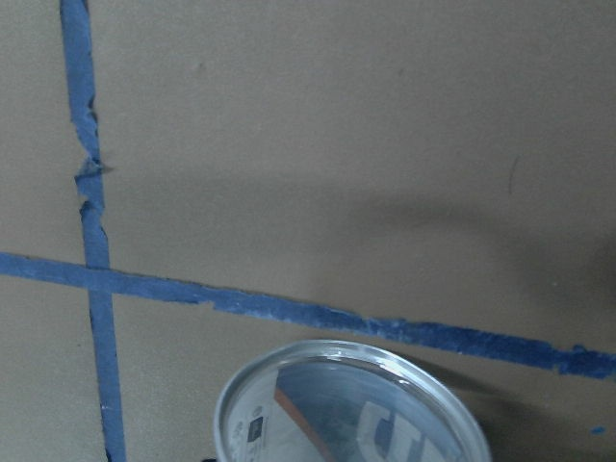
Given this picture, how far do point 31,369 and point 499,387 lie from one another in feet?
0.622

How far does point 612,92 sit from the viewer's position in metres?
0.120

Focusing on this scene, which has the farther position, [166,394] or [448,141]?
[166,394]

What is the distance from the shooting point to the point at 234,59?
135 millimetres

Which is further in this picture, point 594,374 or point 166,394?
point 166,394

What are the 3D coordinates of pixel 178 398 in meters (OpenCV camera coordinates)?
(-0.053, 0.068, 0.183)

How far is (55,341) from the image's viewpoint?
0.607ft

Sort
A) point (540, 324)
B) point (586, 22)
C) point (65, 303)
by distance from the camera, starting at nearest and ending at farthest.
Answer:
point (586, 22)
point (540, 324)
point (65, 303)

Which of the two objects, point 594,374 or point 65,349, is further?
point 65,349

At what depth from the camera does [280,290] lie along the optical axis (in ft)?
0.519

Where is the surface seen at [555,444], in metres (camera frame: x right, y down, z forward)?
(0.088, 0.075, 0.158)

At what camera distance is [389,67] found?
0.421 feet

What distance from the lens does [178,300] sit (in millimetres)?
167

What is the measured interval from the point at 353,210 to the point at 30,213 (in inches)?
4.75

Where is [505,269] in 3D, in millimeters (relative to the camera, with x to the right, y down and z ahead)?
(62, 11, 141)

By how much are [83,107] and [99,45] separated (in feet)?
0.069

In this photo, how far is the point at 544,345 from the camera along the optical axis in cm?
14.7

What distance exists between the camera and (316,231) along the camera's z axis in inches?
5.86

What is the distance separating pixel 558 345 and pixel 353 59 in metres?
0.112

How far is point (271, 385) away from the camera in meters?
0.159

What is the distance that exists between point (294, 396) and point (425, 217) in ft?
0.256

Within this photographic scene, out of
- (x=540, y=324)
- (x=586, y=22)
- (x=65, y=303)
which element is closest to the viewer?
(x=586, y=22)
